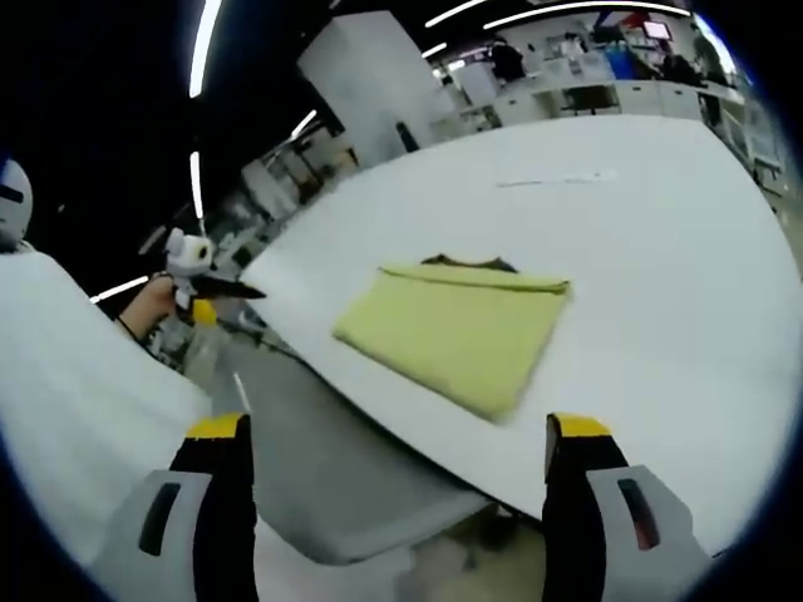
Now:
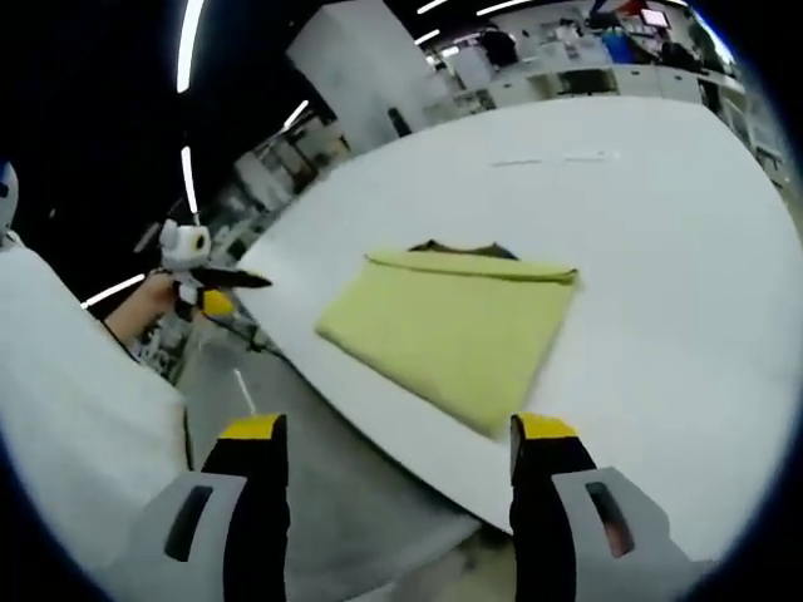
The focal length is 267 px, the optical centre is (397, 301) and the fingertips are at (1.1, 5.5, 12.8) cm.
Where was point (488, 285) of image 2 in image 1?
[490, 295]
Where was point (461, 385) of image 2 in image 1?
[467, 381]
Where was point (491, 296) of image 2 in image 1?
[493, 304]
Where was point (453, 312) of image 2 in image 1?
[461, 318]
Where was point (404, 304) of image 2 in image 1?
[417, 311]
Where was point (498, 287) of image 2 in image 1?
[500, 297]
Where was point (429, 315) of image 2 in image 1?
[440, 321]
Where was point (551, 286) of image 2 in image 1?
[545, 296]
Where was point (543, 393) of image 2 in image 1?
[537, 390]
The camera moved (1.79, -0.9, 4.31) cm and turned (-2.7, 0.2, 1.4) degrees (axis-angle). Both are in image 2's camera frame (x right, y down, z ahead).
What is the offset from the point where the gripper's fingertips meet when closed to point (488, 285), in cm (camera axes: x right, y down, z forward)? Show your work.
Match in image 1: (490, 295)
Lens distortion: small
Without the rotation = (490, 295) rotated by (2.7, -0.2, -1.4) degrees = (489, 280)
Disparity in y = 280 - 285 = -5 px, too small to triangulate
Depth ~ 30.6 cm
Right of the camera ~ 10.9 cm
Down from the camera ~ -2.0 cm
From the fingertips = (right, down, depth) - fingertips = (10.9, -2.0, 30.6) - (1.1, 5.5, 12.8) = (9.8, -7.5, 17.8) cm
Between the fingers? no
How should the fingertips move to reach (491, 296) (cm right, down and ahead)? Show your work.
Match in image 1: (493, 304)
Lens distortion: small
Without the rotation = (493, 304) rotated by (2.7, -0.2, -1.4) degrees = (492, 289)
Disparity in y = 289 - 296 = -7 px, too small to triangulate
Depth ~ 29.1 cm
Right of the camera ~ 10.7 cm
Down from the camera ~ -0.6 cm
From the fingertips = (right, down, depth) - fingertips = (10.7, -0.6, 29.1) - (1.1, 5.5, 12.8) = (9.6, -6.1, 16.3) cm
Between the fingers? no
